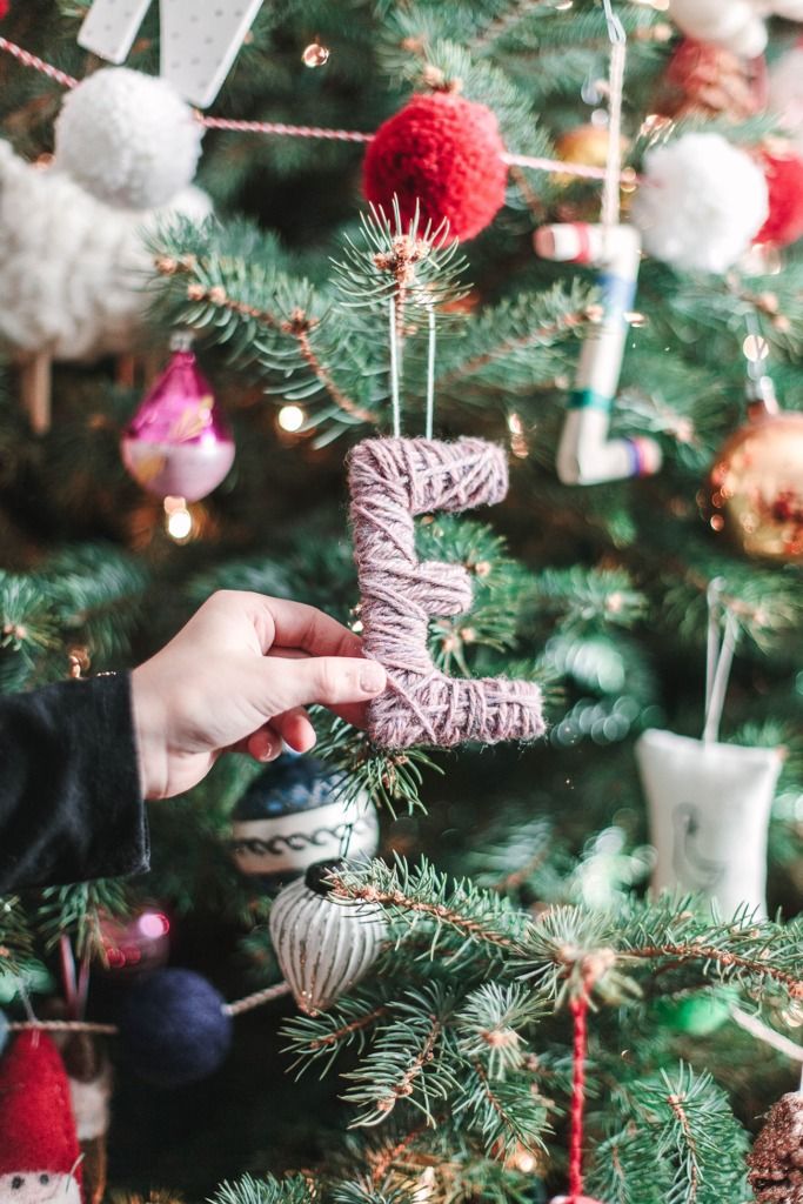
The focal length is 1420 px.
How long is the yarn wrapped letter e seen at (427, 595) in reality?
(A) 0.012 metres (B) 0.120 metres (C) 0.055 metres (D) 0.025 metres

B

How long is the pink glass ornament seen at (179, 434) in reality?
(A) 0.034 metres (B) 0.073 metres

B

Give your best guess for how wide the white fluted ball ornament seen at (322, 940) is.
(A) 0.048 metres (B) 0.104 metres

A

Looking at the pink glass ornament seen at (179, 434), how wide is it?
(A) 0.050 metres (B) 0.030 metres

A

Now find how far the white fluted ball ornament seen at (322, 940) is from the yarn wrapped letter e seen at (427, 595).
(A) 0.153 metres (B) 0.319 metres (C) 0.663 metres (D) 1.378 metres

A

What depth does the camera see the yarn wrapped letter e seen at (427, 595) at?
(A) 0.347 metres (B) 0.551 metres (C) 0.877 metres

B

